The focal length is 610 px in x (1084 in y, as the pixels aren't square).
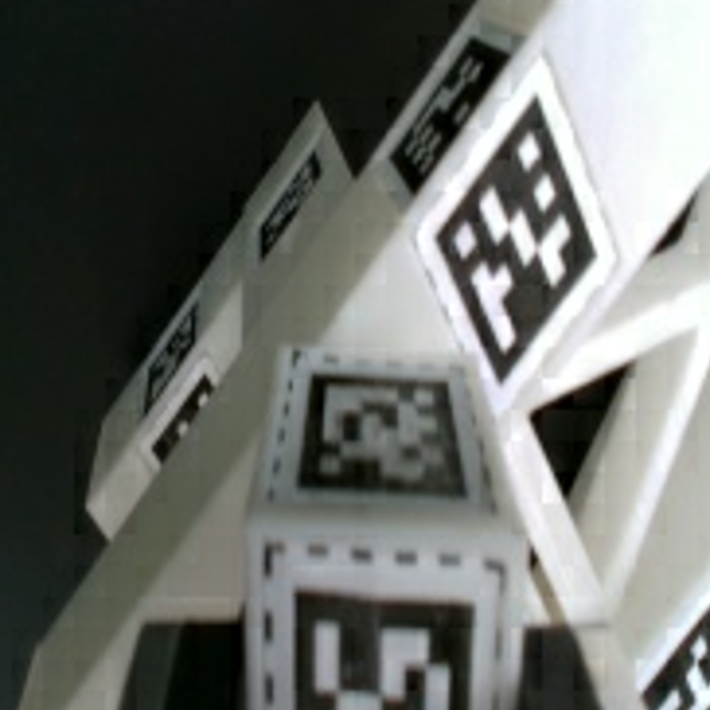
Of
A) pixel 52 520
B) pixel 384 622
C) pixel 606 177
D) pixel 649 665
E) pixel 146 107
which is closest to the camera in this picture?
pixel 384 622

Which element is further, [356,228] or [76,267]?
[76,267]

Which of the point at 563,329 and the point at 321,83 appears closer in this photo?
the point at 563,329

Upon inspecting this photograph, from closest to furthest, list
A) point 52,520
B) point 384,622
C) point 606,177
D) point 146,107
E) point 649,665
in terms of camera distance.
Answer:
point 384,622 → point 606,177 → point 649,665 → point 146,107 → point 52,520

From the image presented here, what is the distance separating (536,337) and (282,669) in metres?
0.056

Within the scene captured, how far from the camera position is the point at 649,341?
0.364 ft

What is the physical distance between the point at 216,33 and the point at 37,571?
0.393ft

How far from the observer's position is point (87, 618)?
0.389ft

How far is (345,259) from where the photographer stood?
0.352 ft

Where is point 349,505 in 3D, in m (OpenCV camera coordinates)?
(-0.001, 0.009, 0.065)

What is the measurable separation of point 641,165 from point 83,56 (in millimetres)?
150

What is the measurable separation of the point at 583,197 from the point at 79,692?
9.6 cm

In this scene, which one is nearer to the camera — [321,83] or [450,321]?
[450,321]

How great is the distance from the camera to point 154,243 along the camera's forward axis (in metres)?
0.190

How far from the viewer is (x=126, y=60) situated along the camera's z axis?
7.03 inches

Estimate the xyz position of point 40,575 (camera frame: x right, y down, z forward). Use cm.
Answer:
(-10.7, 4.2, 20.8)

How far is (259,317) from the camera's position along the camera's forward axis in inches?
5.14

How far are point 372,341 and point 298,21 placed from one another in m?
0.101

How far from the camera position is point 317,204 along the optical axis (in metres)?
0.137

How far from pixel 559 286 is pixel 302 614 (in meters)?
0.057

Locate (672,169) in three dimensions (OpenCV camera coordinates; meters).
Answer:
(0.050, -0.017, 0.100)

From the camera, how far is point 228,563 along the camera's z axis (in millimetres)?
103

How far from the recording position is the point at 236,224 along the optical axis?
192 millimetres
